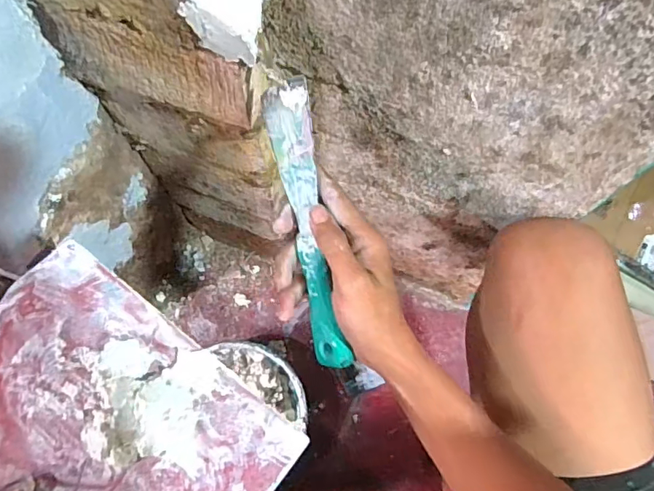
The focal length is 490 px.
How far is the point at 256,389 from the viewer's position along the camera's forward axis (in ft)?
2.15

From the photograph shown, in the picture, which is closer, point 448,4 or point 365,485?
point 448,4

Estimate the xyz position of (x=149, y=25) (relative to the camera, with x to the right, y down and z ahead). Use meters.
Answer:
(-0.116, -0.144, 0.321)

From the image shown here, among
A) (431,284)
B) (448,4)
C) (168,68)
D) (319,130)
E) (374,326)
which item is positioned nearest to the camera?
(448,4)

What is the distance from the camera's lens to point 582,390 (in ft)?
1.22

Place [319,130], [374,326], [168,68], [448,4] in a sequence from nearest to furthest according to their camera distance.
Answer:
[448,4]
[374,326]
[168,68]
[319,130]

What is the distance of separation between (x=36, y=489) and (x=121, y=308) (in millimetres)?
110

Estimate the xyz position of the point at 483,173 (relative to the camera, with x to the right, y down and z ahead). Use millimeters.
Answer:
(133, -62, 419)

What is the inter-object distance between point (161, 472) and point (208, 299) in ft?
1.61

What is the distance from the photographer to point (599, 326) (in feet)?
1.24

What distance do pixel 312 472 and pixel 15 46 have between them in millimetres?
617

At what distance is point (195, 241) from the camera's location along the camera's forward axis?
794 millimetres

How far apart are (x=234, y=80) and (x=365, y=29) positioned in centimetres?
9.7

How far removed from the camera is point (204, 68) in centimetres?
34.8

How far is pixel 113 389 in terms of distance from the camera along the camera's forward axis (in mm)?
284

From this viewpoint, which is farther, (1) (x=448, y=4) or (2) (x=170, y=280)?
(2) (x=170, y=280)

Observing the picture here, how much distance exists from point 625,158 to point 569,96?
0.221ft

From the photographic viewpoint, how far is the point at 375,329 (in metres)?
0.32

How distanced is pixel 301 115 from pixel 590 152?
0.667ft

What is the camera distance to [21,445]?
0.916 ft

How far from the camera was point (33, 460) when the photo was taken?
0.28 m

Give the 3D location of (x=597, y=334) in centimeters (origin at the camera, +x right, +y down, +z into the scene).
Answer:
(20.8, 6.8, 37.7)

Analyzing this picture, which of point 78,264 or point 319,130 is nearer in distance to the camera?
point 78,264
